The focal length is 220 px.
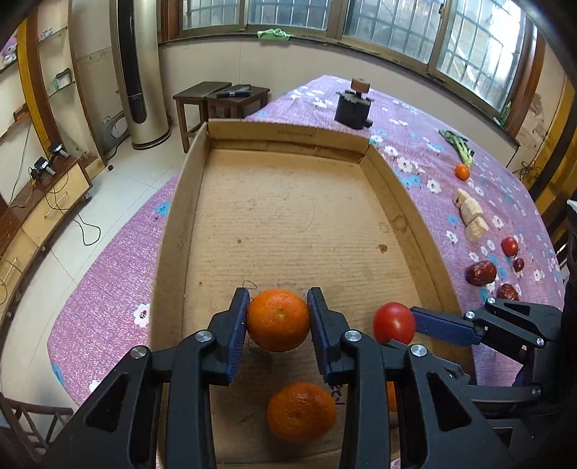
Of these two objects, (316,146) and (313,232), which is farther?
(316,146)

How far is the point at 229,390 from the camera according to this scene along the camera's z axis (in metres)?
0.106

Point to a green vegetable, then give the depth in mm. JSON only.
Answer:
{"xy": [458, 144], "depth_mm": 383}

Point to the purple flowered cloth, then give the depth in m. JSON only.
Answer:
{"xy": [108, 296], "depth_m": 0.132}

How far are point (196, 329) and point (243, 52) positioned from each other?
5.304 feet

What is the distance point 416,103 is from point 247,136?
1309mm

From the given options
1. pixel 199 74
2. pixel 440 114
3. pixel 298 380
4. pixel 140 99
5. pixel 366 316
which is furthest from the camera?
pixel 199 74

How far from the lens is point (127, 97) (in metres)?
1.146

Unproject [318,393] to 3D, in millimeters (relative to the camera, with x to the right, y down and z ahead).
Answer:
(21, 80, 91)

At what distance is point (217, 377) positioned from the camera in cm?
6.5

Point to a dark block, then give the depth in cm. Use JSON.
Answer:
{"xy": [353, 108], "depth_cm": 31.6}

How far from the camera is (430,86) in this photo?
83.0 centimetres

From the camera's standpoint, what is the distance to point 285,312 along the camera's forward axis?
0.100m

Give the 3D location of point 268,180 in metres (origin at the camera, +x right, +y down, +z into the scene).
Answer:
(-0.009, -0.056, 0.217)

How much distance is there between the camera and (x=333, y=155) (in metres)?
0.261

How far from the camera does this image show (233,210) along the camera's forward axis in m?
0.186

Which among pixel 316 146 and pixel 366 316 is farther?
pixel 316 146

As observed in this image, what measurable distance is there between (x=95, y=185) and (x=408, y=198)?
6.189 feet

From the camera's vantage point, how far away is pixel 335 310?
14.6 cm

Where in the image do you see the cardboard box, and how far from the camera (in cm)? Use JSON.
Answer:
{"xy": [281, 217], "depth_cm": 19.0}

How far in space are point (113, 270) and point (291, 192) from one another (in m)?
0.178
